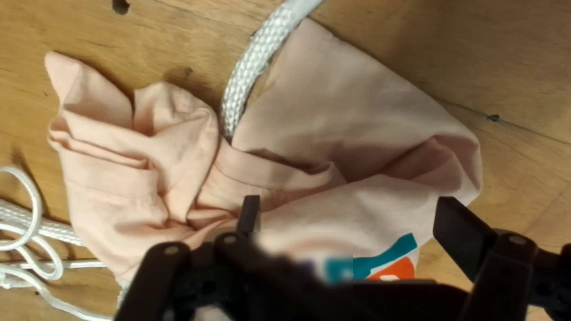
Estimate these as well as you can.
Question: What's the distance from my viewpoint to pixel <133, 139>?
A) 17.2 centimetres
B) 10.9 centimetres
Answer: A) 17.2 centimetres

Question: What's the distance from my viewpoint to pixel <37, 239>?
A) 26.6 centimetres
B) 12.8 centimetres
Answer: A) 26.6 centimetres

Question: What's the distance from my viewpoint to pixel <505, 74>?
A) 12.2 centimetres
B) 17.8 centimetres
C) 8.4 centimetres
D) 25.9 centimetres
Answer: B) 17.8 centimetres

Question: What's the distance from my viewpoint to pixel <519, 127>?
A) 36.6 centimetres
B) 10.0 centimetres
C) 5.2 centimetres
D) 19.1 centimetres
Answer: D) 19.1 centimetres

Question: What's the distance from my viewpoint to pixel <489, 215>?
A) 22.3 centimetres
B) 34.0 centimetres
Answer: A) 22.3 centimetres

Question: What's the distance from my viewpoint to pixel <267, 150>?
A) 18.4 centimetres
B) 29.5 centimetres
C) 11.5 centimetres
Answer: A) 18.4 centimetres

Question: Compute the depth of pixel <178, 219> in camera coordinates.
A) 53.3 centimetres
B) 19.5 centimetres
C) 32.3 centimetres
Answer: B) 19.5 centimetres

Question: Pixel <519, 127> from pixel <505, 74>, distance?
A) 2.1 centimetres
B) 3.5 centimetres
Answer: B) 3.5 centimetres

